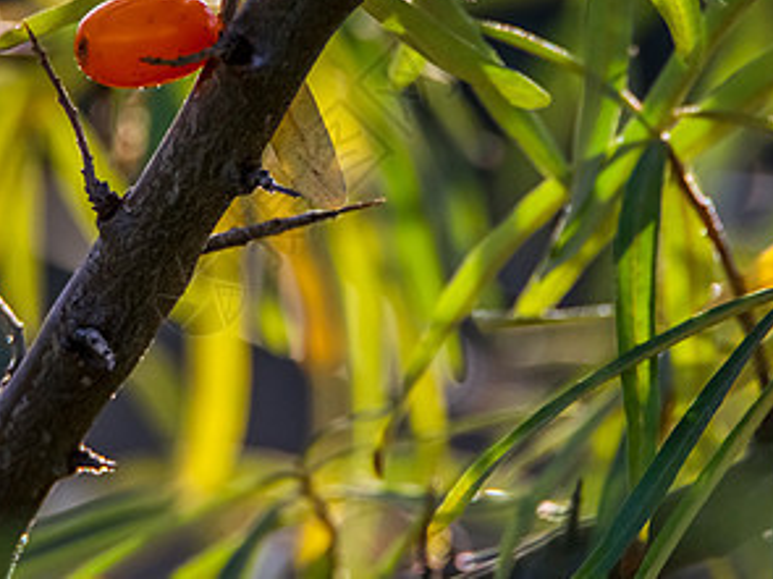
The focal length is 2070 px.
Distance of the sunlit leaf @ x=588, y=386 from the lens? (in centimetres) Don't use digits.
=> fourteen centimetres
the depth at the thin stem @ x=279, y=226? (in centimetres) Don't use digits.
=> thirteen centimetres
